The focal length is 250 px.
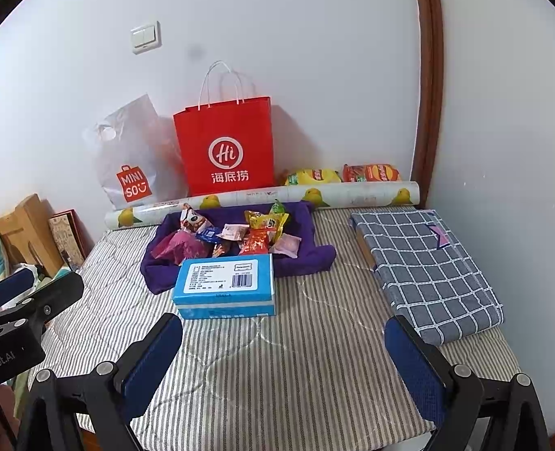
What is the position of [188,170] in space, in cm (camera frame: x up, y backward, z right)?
(14.3, -60.3, -22.7)

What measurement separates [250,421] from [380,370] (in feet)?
0.611

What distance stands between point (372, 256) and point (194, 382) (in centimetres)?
37.5

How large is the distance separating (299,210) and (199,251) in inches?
9.42

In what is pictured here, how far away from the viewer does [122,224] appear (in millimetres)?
599

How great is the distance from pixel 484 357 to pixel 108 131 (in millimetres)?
879

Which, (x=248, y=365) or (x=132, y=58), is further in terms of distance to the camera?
(x=132, y=58)

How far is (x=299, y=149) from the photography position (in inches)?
28.01

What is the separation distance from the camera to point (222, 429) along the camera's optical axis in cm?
22.7

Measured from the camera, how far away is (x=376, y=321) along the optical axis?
0.348m

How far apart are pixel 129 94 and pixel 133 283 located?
538 millimetres

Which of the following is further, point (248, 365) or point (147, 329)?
point (147, 329)

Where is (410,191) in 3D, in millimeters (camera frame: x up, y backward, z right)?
(96, -595, 350)

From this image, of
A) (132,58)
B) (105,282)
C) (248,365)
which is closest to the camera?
(248,365)

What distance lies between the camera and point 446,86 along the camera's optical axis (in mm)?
514

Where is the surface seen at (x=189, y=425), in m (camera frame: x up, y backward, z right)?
(-0.251, -0.227, -0.116)

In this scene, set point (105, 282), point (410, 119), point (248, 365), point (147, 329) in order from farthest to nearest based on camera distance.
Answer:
point (410, 119), point (105, 282), point (147, 329), point (248, 365)

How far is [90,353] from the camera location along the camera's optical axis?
11.93 inches

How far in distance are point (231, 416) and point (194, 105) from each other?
70.4cm

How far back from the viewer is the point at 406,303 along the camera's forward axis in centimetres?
33.1

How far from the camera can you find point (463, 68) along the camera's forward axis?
419 millimetres

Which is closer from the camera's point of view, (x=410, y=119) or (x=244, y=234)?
(x=244, y=234)

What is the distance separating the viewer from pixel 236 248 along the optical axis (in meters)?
0.510
